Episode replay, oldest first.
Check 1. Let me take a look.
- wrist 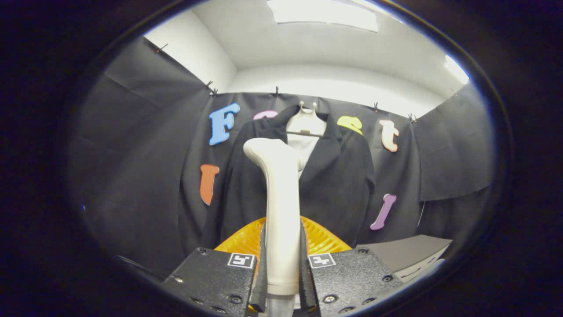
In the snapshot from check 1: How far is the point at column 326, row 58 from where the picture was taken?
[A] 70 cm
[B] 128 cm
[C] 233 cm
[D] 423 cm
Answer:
[B]
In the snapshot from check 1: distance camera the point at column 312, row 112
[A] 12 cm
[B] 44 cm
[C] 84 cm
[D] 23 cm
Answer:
[B]
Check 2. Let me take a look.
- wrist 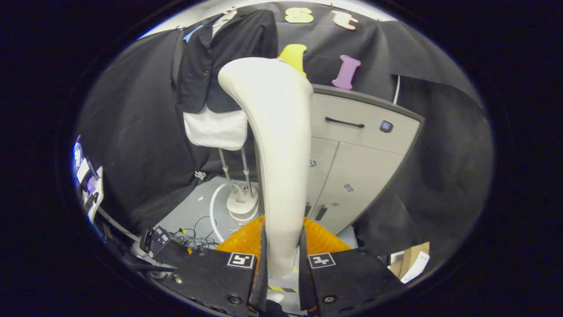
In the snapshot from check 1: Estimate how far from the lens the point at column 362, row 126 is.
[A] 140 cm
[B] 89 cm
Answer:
[B]
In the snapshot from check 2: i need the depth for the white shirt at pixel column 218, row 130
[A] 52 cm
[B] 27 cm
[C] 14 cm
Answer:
[A]
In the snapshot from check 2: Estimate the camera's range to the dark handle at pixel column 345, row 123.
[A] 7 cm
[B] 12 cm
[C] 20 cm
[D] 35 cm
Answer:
[D]
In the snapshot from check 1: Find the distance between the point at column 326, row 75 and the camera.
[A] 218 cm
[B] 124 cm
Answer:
[B]
